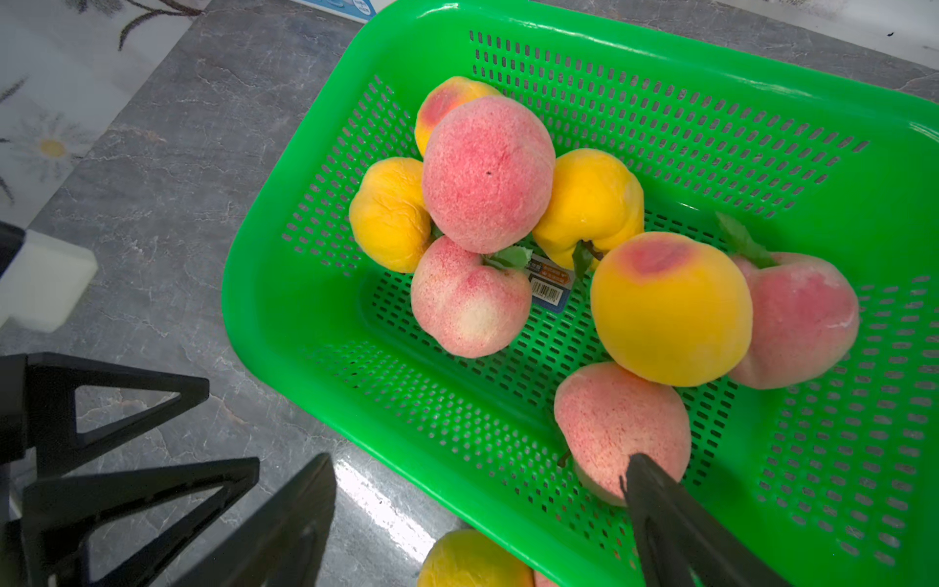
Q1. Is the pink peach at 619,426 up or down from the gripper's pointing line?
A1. down

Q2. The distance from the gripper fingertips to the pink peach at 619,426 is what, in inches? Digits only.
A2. 4.2

